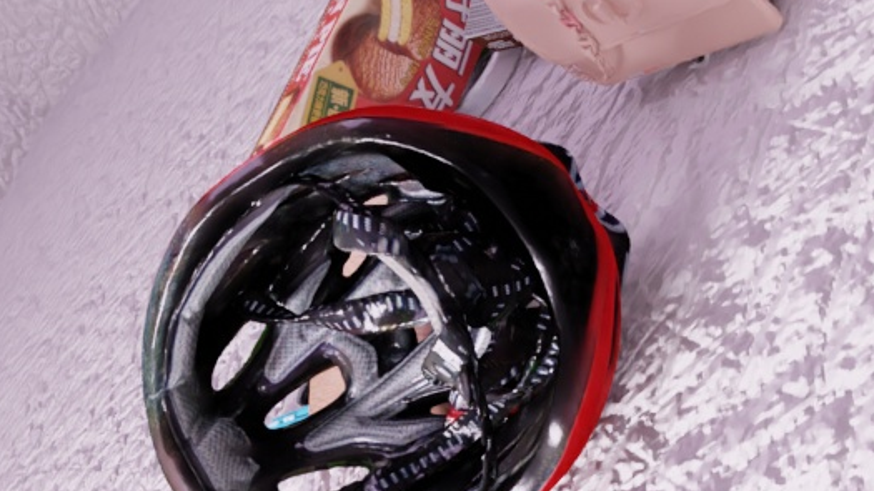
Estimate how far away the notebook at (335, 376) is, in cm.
94.4
